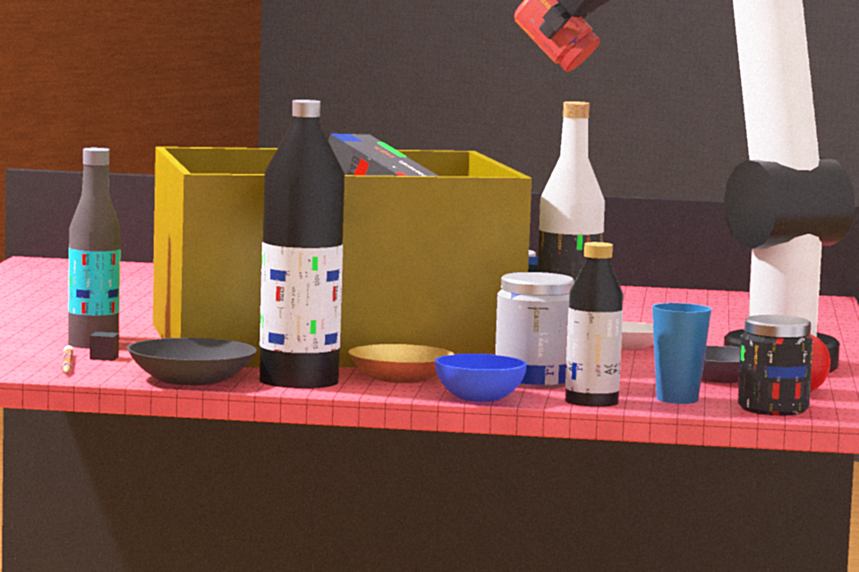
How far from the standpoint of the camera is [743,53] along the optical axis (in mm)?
3173

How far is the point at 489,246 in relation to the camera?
310.8 centimetres

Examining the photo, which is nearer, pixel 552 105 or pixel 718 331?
pixel 718 331

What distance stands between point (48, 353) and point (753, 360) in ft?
2.682

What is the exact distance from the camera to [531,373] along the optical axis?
299.4 centimetres

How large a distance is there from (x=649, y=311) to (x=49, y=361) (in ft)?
2.900

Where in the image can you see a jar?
[535,325]

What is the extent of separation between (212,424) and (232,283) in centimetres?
86.3

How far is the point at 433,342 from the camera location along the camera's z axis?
10.211 feet

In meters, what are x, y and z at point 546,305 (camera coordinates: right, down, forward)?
(0.129, 0.021, 2.983)

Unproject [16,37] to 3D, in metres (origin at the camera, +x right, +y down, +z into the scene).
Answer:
(-1.059, -0.639, 6.947)

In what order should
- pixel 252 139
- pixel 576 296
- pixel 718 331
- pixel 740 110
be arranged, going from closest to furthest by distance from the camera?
pixel 576 296 < pixel 718 331 < pixel 740 110 < pixel 252 139

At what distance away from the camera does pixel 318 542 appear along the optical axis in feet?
12.788

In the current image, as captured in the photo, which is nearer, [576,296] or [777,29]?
[576,296]

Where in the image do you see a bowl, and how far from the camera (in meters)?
[397, 361], 3.079 meters

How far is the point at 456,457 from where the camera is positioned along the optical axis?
385.8 centimetres

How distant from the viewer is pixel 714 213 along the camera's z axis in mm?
3770

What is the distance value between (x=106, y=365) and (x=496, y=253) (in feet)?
1.519

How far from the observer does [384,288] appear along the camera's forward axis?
309.1 centimetres
